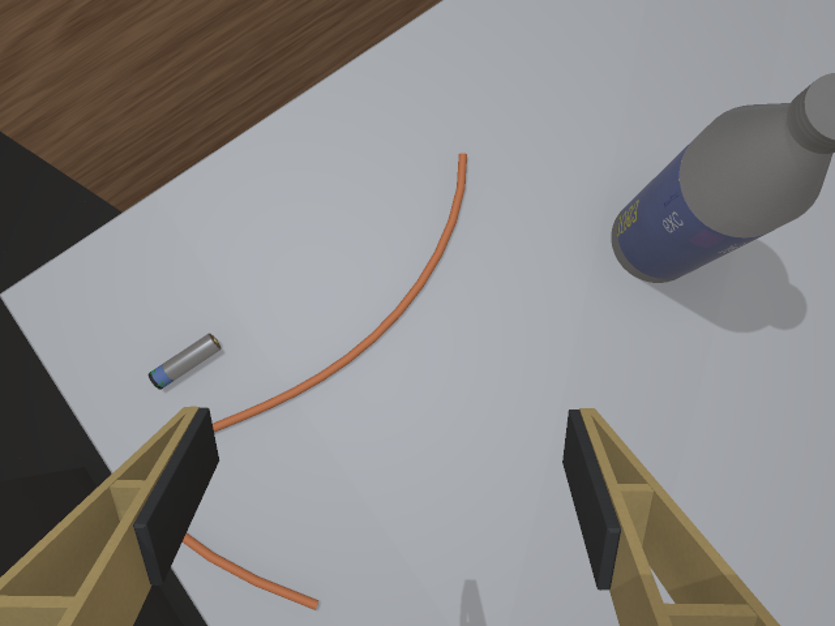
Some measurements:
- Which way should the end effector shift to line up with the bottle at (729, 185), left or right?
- right
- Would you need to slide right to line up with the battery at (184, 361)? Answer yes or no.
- no
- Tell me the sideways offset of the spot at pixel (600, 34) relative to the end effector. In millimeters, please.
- 138 mm right
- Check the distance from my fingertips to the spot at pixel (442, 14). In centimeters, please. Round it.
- roughly 43 cm
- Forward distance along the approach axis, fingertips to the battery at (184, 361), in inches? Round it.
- roughly 10 in
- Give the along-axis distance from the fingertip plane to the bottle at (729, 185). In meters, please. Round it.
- roughly 0.19 m
